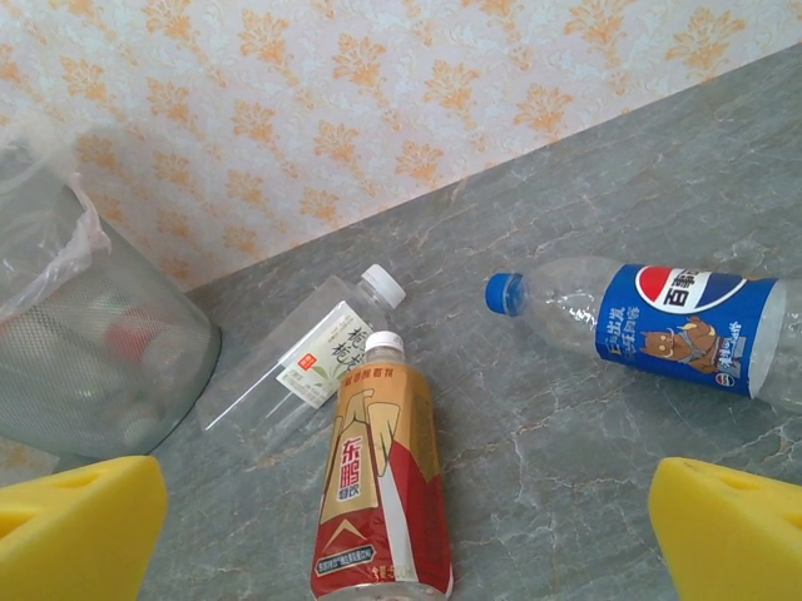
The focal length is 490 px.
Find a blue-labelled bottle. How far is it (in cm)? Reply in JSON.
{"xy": [719, 331], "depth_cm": 23.5}
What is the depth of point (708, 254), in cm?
32.6
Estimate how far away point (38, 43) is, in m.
0.51
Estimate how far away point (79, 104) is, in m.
0.56
